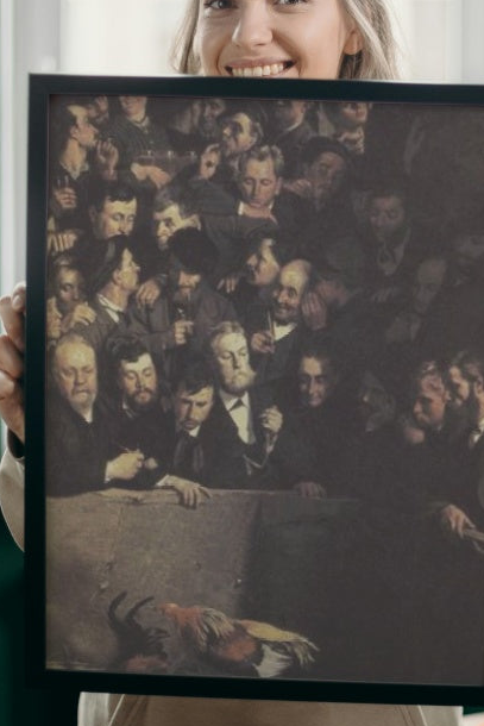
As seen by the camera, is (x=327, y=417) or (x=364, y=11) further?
(x=364, y=11)

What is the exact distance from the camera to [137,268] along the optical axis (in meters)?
0.93

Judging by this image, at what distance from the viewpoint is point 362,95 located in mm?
898

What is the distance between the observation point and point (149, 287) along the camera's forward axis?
925 millimetres

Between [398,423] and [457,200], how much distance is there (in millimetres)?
168

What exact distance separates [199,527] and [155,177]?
260 mm

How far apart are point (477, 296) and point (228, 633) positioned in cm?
31

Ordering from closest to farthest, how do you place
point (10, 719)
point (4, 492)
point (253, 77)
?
point (253, 77)
point (4, 492)
point (10, 719)

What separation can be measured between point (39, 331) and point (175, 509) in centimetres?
17

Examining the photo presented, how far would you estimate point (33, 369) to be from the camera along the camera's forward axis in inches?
36.7

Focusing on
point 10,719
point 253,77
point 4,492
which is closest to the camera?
point 253,77

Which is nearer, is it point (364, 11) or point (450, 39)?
point (364, 11)

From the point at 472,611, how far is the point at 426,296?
0.78 feet

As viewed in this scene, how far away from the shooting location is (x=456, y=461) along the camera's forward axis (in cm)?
93

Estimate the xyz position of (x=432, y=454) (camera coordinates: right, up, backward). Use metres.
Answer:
(0.14, -0.07, -0.93)

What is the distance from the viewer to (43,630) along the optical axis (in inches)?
37.5

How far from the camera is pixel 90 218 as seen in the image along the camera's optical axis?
36.3 inches

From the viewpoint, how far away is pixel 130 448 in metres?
0.94

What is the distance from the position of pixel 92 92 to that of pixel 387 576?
42 centimetres

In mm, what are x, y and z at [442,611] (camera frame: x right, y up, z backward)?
(149, -184, -937)

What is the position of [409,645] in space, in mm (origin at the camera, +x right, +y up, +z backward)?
(124, -209, -937)

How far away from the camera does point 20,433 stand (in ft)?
3.34

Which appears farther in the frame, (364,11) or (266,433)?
(364,11)
